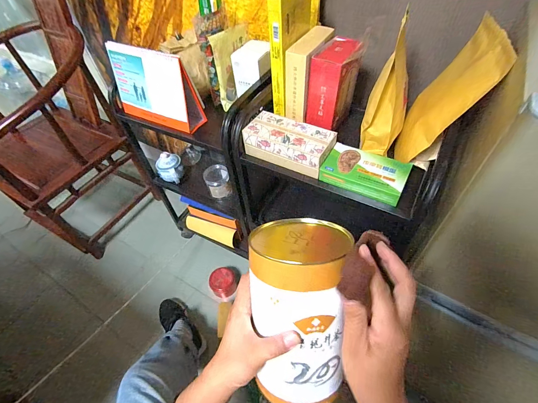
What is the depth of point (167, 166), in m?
0.994
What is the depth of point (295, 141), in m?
0.620
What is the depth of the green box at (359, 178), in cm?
59.7
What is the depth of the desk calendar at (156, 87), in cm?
75.9
